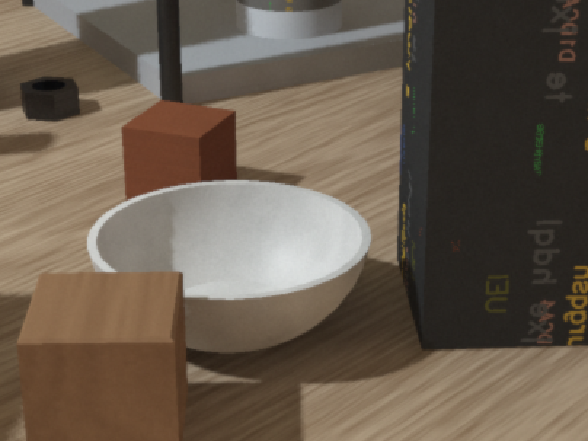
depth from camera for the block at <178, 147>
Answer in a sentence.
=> The distance between the lens and the block at <178, 147> is 57.8cm.
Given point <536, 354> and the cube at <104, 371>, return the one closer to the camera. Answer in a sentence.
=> Of point <536, 354> and the cube at <104, 371>, the lower depth value goes to the cube at <104, 371>.
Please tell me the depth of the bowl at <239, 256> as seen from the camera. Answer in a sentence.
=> The distance from the camera to the bowl at <239, 256> is 53.0cm.
